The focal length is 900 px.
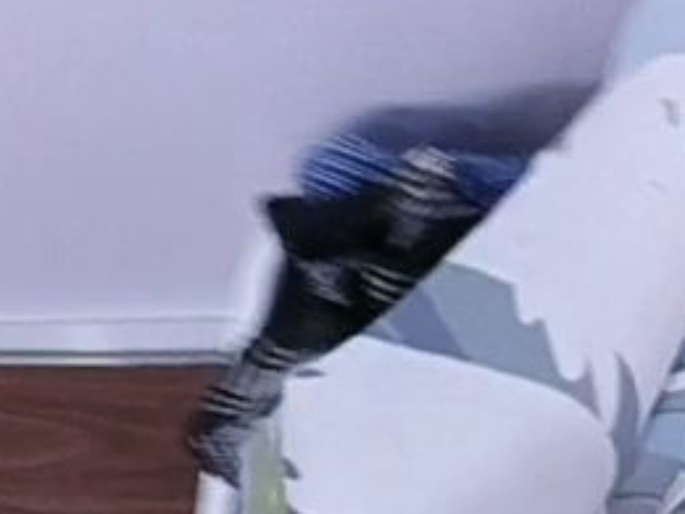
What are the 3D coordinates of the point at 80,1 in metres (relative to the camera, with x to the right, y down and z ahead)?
(-0.102, -0.098, 0.327)

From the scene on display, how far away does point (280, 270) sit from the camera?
32.4 centimetres

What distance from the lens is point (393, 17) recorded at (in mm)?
323

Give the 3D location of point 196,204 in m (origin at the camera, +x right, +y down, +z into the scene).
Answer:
(-0.073, -0.026, 0.441)

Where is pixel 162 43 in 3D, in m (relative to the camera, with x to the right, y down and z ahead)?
(-0.072, -0.084, 0.344)

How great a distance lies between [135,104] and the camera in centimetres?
37.7

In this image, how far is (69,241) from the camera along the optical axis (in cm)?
48.5

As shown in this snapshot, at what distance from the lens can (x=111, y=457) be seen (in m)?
0.508

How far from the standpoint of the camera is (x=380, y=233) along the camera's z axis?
12.05 inches

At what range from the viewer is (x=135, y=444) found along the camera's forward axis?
508 millimetres

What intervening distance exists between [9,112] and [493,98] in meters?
0.217

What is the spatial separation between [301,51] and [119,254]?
0.199 metres

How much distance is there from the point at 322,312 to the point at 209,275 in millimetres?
203

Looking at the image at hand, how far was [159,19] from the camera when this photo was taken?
33.2cm

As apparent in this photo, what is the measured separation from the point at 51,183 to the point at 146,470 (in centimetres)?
17.4

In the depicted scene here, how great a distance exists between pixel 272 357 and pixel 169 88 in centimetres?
13.0

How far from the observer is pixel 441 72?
34.5 centimetres

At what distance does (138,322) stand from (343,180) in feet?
0.893
